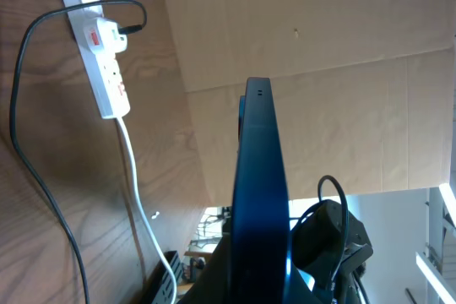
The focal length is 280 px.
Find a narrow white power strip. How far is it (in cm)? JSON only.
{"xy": [100, 40], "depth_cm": 39.9}
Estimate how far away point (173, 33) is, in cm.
81.9
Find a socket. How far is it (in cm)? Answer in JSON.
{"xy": [102, 68], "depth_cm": 43.1}
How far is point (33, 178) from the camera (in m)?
0.319
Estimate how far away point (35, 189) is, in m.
0.321
